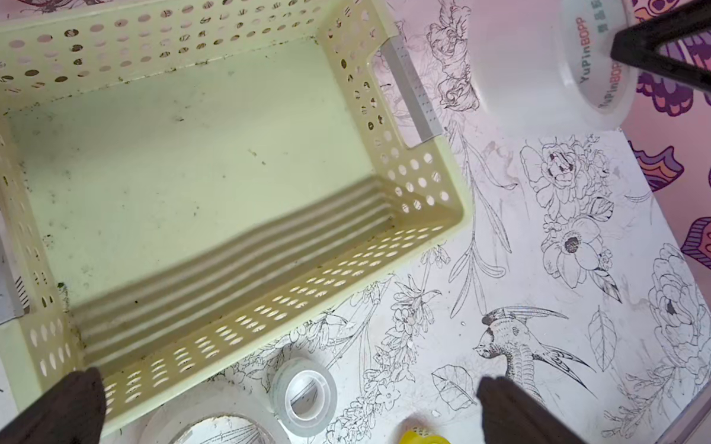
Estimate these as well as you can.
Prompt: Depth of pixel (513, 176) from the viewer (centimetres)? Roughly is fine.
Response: Approximately 46 centimetres.

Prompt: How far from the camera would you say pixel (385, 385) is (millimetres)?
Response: That's 353 millimetres.

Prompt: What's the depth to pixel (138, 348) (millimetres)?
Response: It's roughly 261 millimetres from the lens.

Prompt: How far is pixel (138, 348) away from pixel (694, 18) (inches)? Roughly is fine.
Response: Straight line: 14 inches.

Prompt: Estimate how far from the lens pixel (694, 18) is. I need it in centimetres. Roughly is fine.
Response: Somewhere near 21 centimetres.

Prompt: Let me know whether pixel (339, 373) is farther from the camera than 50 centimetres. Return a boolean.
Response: false

